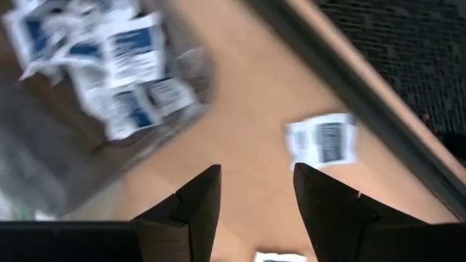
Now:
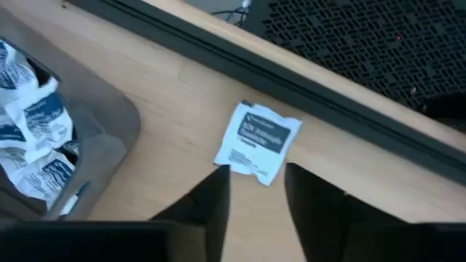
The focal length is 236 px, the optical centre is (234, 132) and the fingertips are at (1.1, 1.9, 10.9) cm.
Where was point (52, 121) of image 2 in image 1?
[142, 54]
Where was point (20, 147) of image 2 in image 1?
[99, 68]
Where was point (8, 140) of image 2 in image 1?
[91, 59]
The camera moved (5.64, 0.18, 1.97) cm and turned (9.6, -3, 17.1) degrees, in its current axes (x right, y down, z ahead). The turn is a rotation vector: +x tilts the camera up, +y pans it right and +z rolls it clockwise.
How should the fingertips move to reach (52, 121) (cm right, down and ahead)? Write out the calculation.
Same point in image 1: (142, 54)
Lens distortion: small
With the camera's turn undone = (142, 54) rotated by (-9.6, 3, -17.1) degrees = (146, 123)
Shift in x = 146 - 52 = 94 px
Pixels from centre = 146 - 234 = -88 px
Depth = (focal length × move right - pixels from centre × move ahead) / shift = (236 × 5.64 - (-88) × 1.97) / 94 = (1331.04 - (-173.36)) / 94 = 1504.4 / 94 = 16.0 cm
Right of the camera ≈ -12.5 cm
Down from the camera ≈ -0.8 cm
Offset = (right, down, depth) - fingertips = (-12.5, -0.8, 16.0) - (1.1, 1.9, 10.9) = (-13.6, -2.7, 5.1) cm
If I closed now, would that point be between the fingertips? no
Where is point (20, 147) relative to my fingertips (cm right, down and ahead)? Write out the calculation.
Same point in image 1: (99, 68)
Lens distortion: small
With the camera's turn undone = (99, 68) rotated by (-9.6, 3, -17.1) degrees = (110, 148)
Shift in x = 110 - 20 = 90 px
Pixels from centre = 110 - 234 = -124 px
Depth = (focal length × move right - pixels from centre × move ahead) / shift = (236 × 5.64 - (-124) × 1.97) / 90 = (1331.04 - (-244.28)) / 90 = 1575.32 / 90 = 17.5 cm
Right of the camera ≈ -16.1 cm
Down from the camera ≈ 1.1 cm
Offset = (right, down, depth) - fingertips = (-16.1, 1.1, 17.5) - (1.1, 1.9, 10.9) = (-17.2, -0.8, 6.6) cm
If I closed now, would that point be between the fingertips? no
